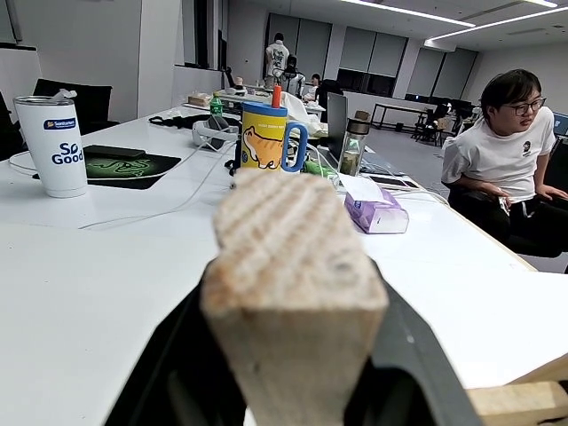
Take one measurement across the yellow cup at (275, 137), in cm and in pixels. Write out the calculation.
Actual size ≈ 13.0 cm
Edge pixels: (242, 134), (307, 140)
Size in pixels = √((307 − 242)² + (140 − 134)²) = 65 px
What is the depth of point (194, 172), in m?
0.72
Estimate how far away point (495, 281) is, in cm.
44.8
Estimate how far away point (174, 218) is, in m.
0.49
